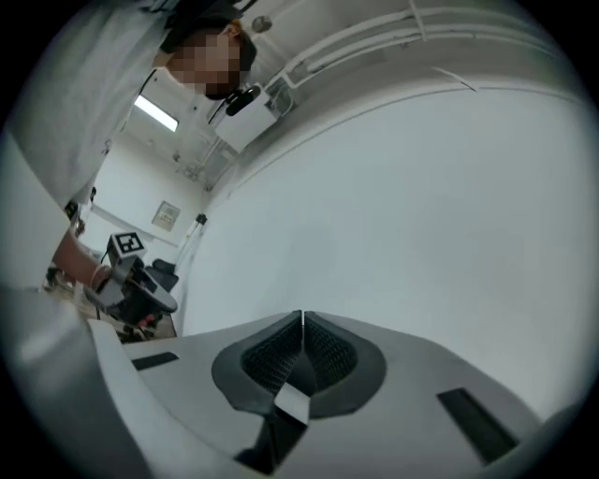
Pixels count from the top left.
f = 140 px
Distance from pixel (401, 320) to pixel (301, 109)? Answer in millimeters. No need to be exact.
2264 mm
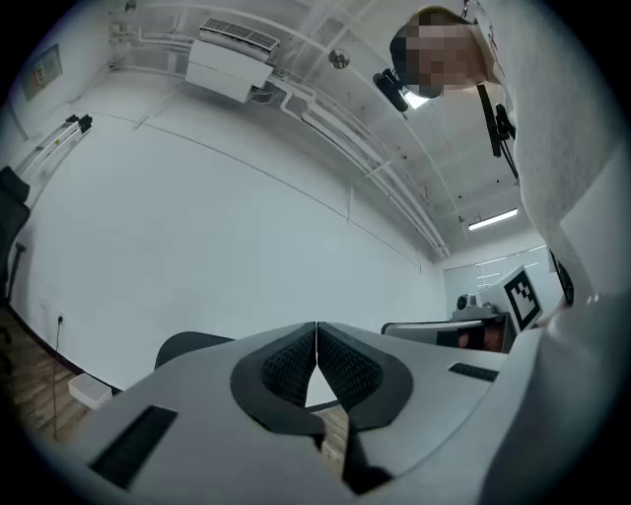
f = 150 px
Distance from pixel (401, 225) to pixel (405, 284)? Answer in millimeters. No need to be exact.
1275 mm
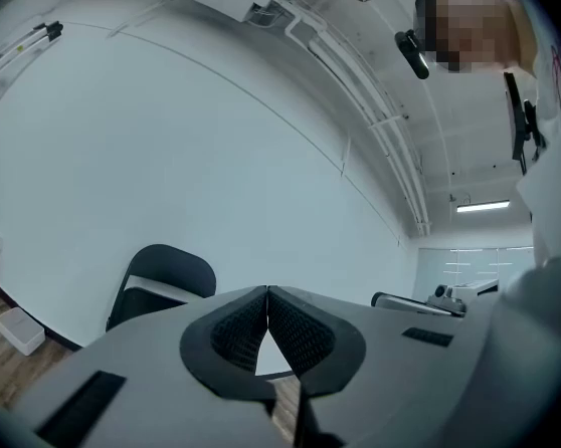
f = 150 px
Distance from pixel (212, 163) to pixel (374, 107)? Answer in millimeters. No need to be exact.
1746 mm
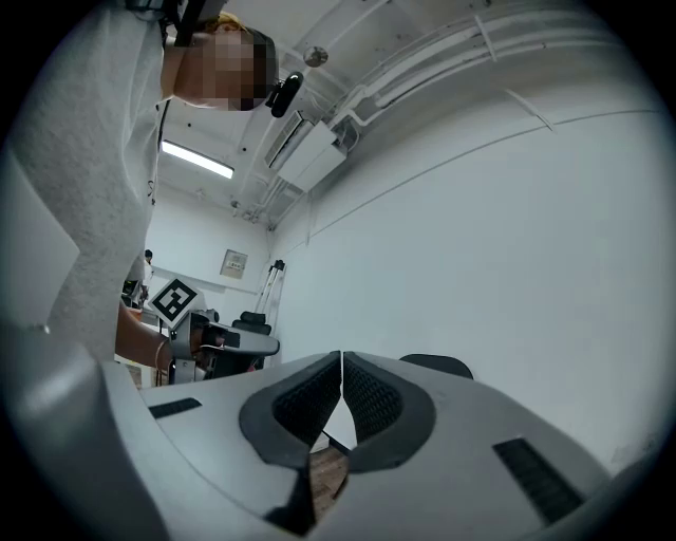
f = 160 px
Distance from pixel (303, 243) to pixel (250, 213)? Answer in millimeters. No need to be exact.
1856 mm
